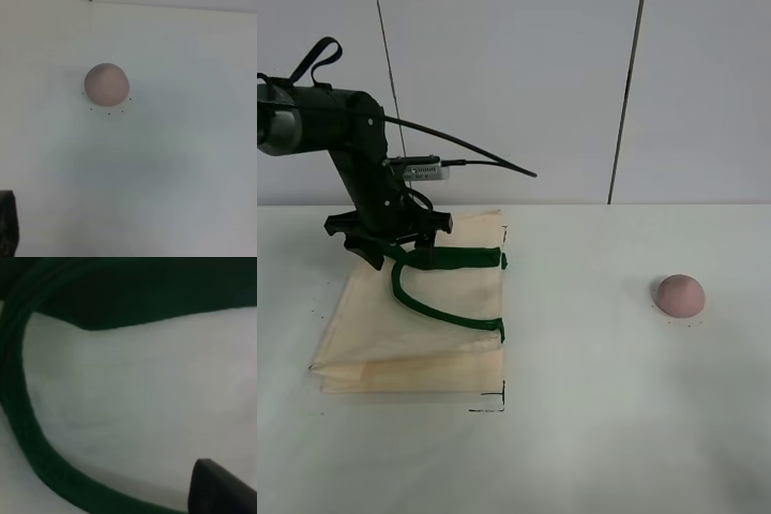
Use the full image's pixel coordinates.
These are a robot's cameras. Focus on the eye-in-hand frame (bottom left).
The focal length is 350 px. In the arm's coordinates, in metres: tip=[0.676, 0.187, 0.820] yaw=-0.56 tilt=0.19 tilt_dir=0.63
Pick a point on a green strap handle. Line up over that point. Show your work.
Green strap handle: pixel (14, 409)
Where the gripper would land: (76, 431)
Error right in the picture ~ -0.030 m
Error up in the picture ~ 0.013 m
Picture right, in the arm's axes = (cos(yaw), sin(yaw)) = (cos(-0.56), sin(-0.56)) = (0.847, -0.531)
Picture up, in the arm's axes = (-sin(yaw), cos(yaw)) = (0.531, 0.847)
Move = error right * picture right + error up * picture up = -0.030 * (0.847, -0.531) + 0.013 * (0.531, 0.847) = (-0.019, 0.027) m
Target = tip + move = (0.676, 0.187) + (-0.019, 0.027) = (0.657, 0.214) m
Distance to move = sqrt((-0.019)**2 + 0.027**2) = 0.033 m
Lined up to begin with (within 0.02 m)? 0.033 >= 0.02, so no
